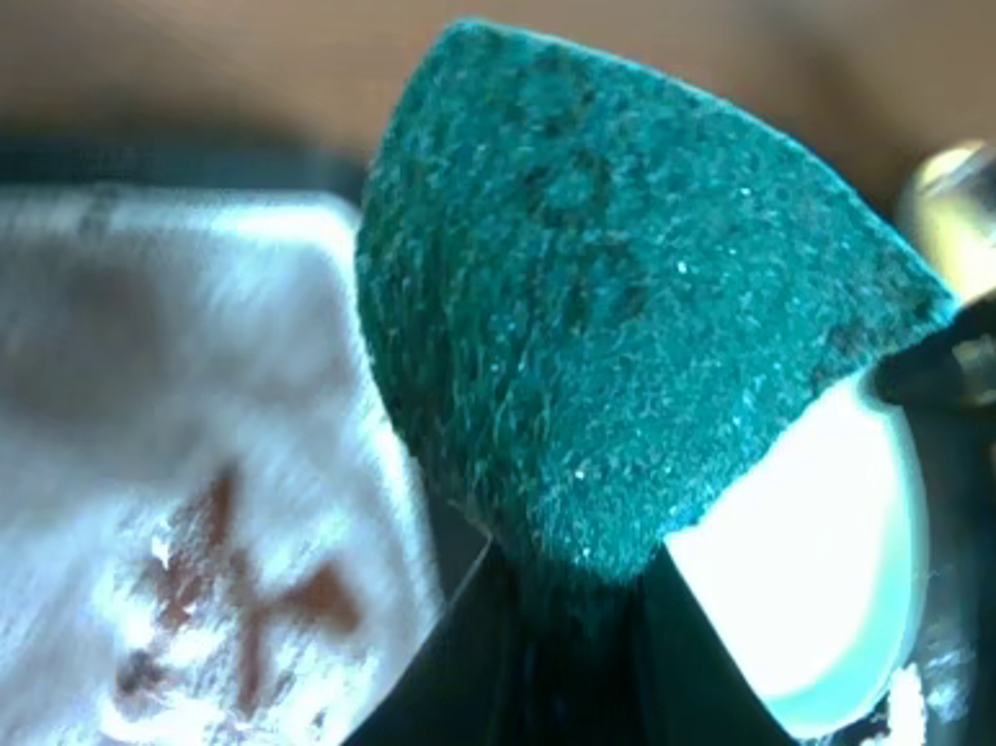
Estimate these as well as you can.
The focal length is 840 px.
<question>Let me know whether the green sponge near 633,277 exceeds 0.04 m in width. Reply YES or NO.</question>
<answer>YES</answer>
<question>please estimate depth for the green sponge near 633,277
I need it in m. No need to be exact.</question>
<answer>0.08 m</answer>
